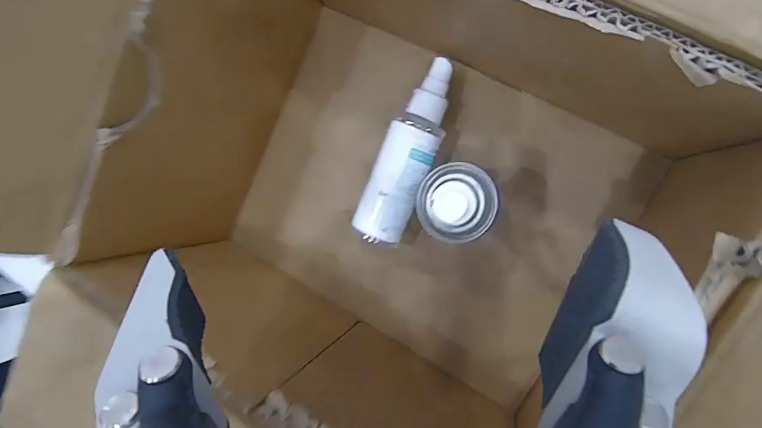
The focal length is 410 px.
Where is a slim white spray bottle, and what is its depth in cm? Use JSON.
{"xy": [404, 158], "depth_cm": 29.2}
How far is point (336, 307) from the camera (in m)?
0.345
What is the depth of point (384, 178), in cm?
29.7
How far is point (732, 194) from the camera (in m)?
0.175
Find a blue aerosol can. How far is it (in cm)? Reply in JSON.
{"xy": [457, 199], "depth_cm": 28.0}
